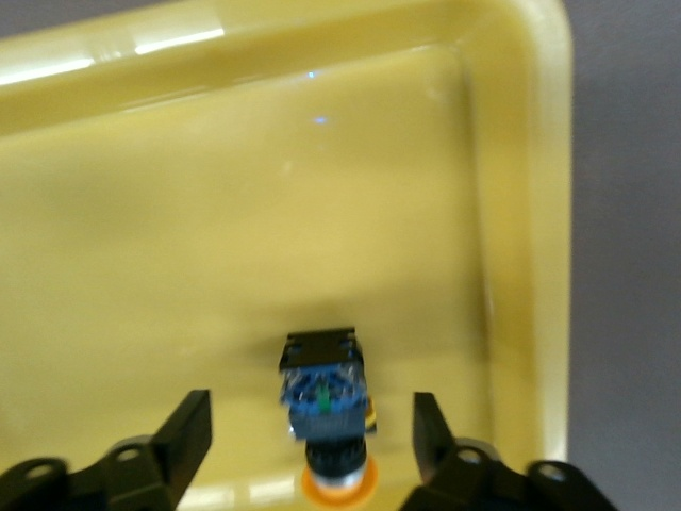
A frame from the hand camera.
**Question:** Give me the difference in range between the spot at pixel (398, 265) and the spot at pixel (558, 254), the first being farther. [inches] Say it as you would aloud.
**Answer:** one inch

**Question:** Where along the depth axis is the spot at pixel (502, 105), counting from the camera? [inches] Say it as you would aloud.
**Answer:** six inches

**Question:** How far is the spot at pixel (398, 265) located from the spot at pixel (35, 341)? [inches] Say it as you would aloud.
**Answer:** seven inches

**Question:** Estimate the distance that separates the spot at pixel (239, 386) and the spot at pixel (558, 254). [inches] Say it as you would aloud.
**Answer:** six inches

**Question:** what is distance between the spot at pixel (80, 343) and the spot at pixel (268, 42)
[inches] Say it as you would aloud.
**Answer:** six inches

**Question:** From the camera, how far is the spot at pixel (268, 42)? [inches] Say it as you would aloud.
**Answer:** five inches

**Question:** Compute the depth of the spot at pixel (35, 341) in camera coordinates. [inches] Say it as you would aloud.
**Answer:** eight inches

